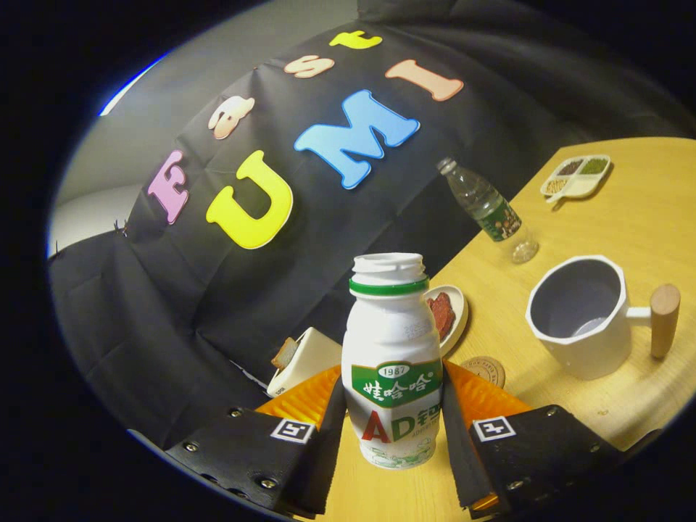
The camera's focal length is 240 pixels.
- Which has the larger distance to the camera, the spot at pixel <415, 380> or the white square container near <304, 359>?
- The white square container near <304, 359>
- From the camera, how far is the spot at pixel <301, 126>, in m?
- ~0.670 m
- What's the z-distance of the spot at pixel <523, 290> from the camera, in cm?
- ~25.1 cm
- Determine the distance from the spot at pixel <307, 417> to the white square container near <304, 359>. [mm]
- ~385 mm
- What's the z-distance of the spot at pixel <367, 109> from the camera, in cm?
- ~62.5 cm
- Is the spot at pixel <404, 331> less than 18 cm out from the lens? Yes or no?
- Yes
